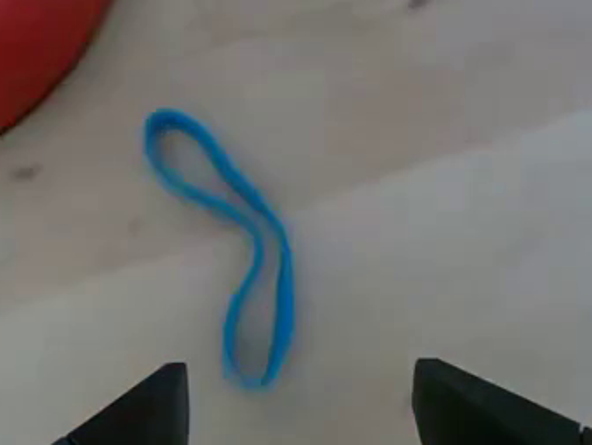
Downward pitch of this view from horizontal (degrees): 84 degrees
